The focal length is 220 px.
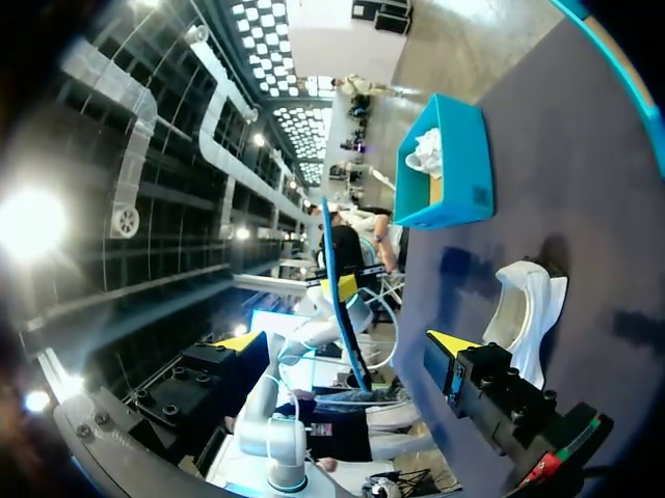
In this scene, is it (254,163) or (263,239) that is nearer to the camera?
(254,163)

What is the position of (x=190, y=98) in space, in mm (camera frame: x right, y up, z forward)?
(-3417, 3437, 2884)

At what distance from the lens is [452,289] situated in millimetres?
567

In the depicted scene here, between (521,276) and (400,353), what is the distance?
2.673 feet

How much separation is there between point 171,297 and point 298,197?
223.83 inches

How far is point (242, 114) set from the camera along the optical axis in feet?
17.10

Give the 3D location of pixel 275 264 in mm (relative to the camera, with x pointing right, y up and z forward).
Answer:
(-2712, -340, 8030)

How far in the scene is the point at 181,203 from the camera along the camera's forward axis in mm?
4152

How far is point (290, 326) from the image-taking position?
193.6 centimetres

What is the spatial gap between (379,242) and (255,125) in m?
7.41

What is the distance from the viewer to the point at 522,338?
0.658 ft

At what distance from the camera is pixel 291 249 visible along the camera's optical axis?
809.6 cm

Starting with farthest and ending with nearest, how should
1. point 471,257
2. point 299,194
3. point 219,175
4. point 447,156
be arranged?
point 299,194 > point 219,175 > point 471,257 > point 447,156

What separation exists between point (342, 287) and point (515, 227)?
35.4cm

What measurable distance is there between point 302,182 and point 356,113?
3.29m

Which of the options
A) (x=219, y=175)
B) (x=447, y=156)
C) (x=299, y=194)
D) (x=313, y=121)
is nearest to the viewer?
(x=447, y=156)

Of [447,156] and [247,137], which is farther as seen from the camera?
[247,137]

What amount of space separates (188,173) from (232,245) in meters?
3.32

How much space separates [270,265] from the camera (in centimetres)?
794.9

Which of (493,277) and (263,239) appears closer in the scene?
(493,277)

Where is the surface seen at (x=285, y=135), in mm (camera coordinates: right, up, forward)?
(-2347, 4545, 7175)

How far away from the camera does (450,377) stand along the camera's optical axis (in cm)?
8.2

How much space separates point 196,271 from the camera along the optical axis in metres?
5.28
